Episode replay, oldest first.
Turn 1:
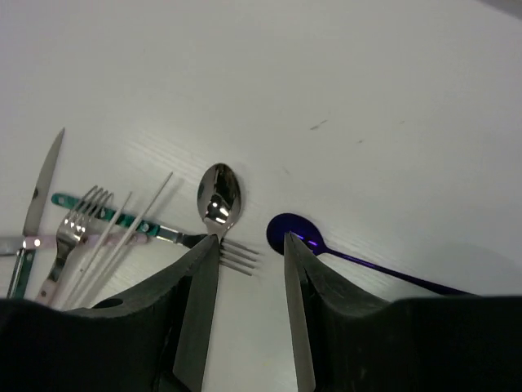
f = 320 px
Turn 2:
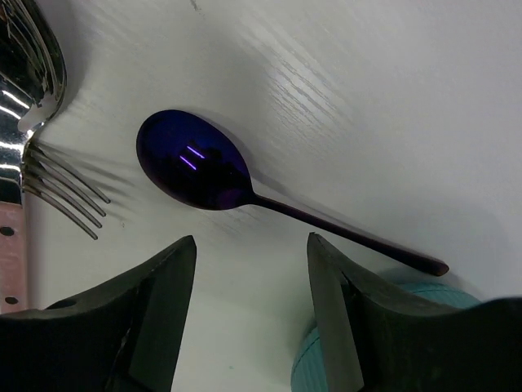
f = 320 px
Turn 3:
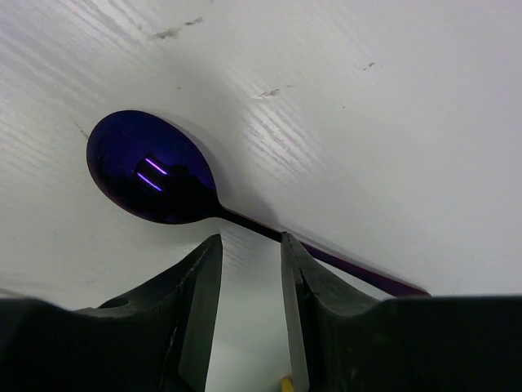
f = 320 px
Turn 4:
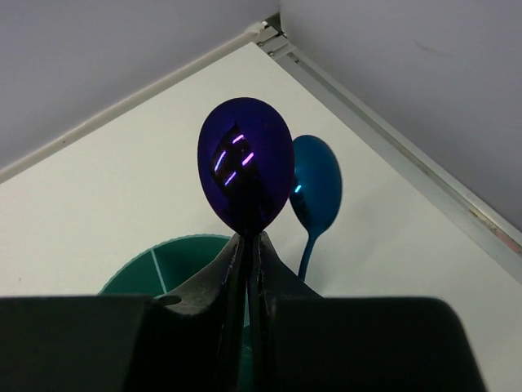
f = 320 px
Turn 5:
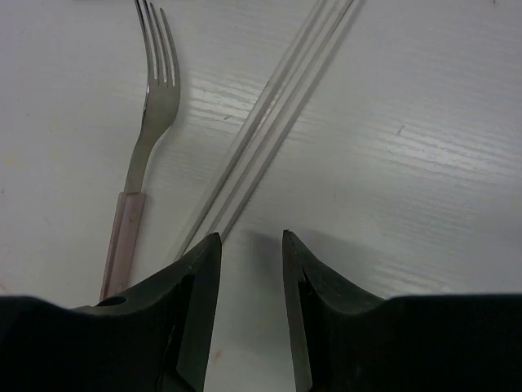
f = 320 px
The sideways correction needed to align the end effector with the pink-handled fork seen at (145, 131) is five centimetres left.
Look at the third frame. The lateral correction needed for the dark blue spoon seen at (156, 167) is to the left.
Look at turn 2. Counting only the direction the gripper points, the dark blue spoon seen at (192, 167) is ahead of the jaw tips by two centimetres.
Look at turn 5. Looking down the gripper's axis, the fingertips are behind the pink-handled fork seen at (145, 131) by five centimetres.
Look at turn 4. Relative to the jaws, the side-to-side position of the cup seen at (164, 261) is six centimetres left.
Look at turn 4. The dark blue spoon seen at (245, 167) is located four centimetres from the end effector's fingertips.
